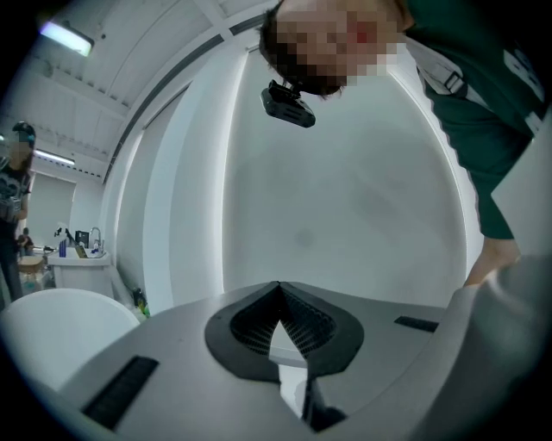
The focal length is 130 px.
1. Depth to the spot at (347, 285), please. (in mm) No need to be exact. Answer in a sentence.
The camera is separated from the spot at (347, 285) by 288 millimetres.
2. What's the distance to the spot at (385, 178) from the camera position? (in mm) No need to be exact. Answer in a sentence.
The spot at (385, 178) appears at a camera distance of 274 millimetres.
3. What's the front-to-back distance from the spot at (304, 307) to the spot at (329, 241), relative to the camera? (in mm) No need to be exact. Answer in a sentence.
The spot at (329, 241) sits deeper in the scene than the spot at (304, 307), by 241 millimetres.
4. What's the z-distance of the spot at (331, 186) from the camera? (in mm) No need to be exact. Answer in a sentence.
The spot at (331, 186) lies at roughly 326 millimetres from the camera.
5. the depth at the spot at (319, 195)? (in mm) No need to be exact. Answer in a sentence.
The camera is separated from the spot at (319, 195) by 335 millimetres.
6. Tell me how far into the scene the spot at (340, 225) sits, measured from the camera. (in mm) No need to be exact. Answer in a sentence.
Judging by eye, the spot at (340, 225) is 310 millimetres from the camera.
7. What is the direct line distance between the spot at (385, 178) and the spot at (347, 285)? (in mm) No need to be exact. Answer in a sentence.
A string stretched from the spot at (385, 178) to the spot at (347, 285) would measure 297 millimetres.
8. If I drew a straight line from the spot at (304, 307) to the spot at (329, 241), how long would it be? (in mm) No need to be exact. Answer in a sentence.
Measured point to point, the spot at (304, 307) and the spot at (329, 241) are 268 millimetres apart.
